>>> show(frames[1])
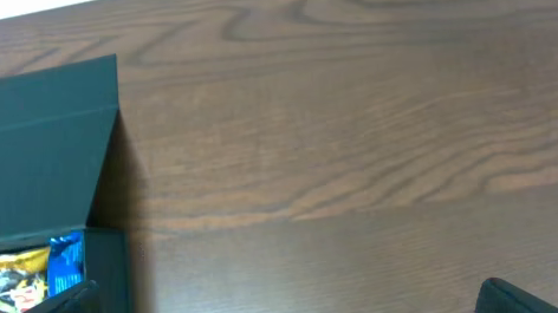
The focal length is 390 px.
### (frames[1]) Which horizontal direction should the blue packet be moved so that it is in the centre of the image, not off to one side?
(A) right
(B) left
(A) right

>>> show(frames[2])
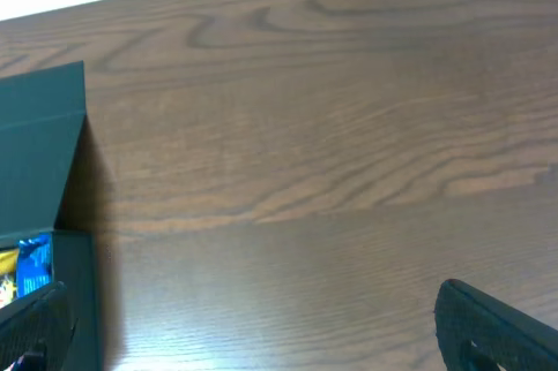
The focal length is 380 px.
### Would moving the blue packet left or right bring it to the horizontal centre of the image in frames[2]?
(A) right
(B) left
(A) right

